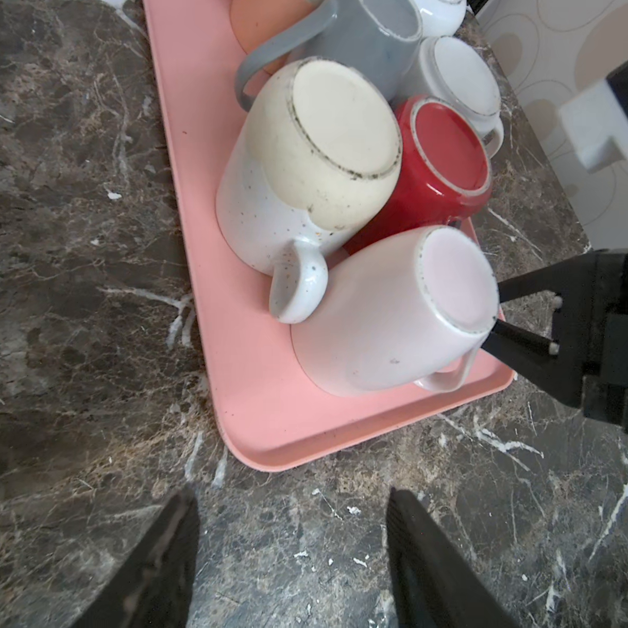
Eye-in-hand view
Which side edge of the frame is the red cup farthest from: left or right? Left
Which side of the image is free of the red cup, right or left? Left
